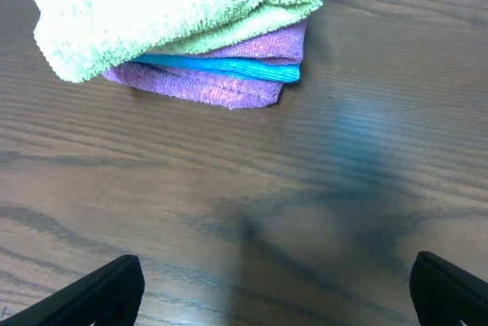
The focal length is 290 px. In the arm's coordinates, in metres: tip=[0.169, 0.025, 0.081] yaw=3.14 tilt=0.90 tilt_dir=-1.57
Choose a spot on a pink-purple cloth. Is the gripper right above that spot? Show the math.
Pink-purple cloth: pixel (276, 48)
Going straight down, the gripper lands at: (270, 284)
Gap right in the picture ≈ 0.003 m
Gap up in the picture ≈ 0.139 m
Picture right, in the arm's axes = (cos(yaw), sin(yaw)) = (cos(3.14), sin(3.14)) = (-1.000, 0.002)
Picture up, in the arm's axes = (-sin(yaw), cos(yaw)) = (-0.002, -1.000)
Move = gap right × picture right + gap up × picture up = 0.003 × (-1.000, 0.002) + 0.139 × (-0.002, -1.000) = (-0.003, -0.139) m
Goal = tip + move = (0.169, 0.025) + (-0.003, -0.139) = (0.166, -0.114) m
Distance to move = √((-0.003)² + (-0.139)²) = 0.139 m
Lined up (within 0.02 m)? 0.139 ≥ 0.02, so no
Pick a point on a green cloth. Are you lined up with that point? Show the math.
Green cloth: pixel (93, 33)
Going straight down, the gripper lands at: (270, 284)
Gap right in the picture ≈ -0.099 m
Gap up in the picture ≈ 0.124 m
Picture right, in the arm's axes = (cos(yaw), sin(yaw)) = (cos(3.14), sin(3.14)) = (-1.000, 0.002)
Picture up, in the arm's axes = (-sin(yaw), cos(yaw)) = (-0.002, -1.000)
Move = gap right × picture right + gap up × picture up = -0.099 × (-1.000, 0.002) + 0.124 × (-0.002, -1.000) = (0.099, -0.124) m
Goal = tip + move = (0.169, 0.025) + (0.099, -0.124) = (0.268, -0.099) m
Distance to move = √(0.099² + (-0.124)²) = 0.159 m
Lined up (within 0.02 m)? 0.159 ≥ 0.02, so no
